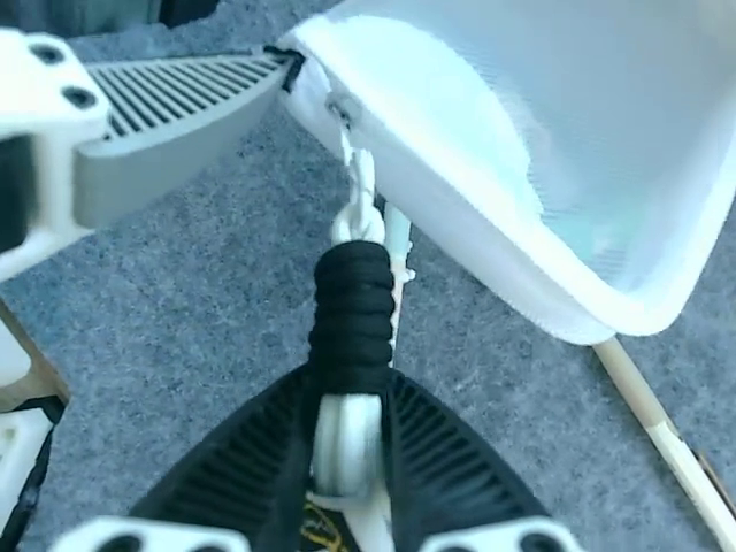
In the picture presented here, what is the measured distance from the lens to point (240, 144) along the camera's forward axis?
9.29 inches

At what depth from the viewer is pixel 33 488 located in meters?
0.207

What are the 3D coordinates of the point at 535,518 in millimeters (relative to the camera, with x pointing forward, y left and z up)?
(80, -23, -37)

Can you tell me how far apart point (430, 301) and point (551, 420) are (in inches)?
2.87

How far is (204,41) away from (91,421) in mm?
175

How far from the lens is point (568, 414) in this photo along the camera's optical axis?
0.226 metres

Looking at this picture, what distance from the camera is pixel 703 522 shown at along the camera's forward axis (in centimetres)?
22.3

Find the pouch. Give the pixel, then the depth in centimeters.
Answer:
[552, 138], 22.9 centimeters

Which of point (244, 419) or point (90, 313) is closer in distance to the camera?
point (244, 419)

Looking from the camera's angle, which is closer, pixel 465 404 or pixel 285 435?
pixel 285 435

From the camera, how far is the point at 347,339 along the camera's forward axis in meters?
0.110

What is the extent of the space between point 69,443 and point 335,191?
0.152m

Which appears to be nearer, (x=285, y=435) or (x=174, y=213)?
(x=285, y=435)

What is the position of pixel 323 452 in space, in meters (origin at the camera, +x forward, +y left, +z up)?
(0.110, 0.012, -0.037)

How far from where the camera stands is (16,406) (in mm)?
214

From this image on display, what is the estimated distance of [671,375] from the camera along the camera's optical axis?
230mm

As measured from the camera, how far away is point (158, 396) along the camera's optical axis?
217mm

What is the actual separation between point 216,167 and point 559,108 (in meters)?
0.154
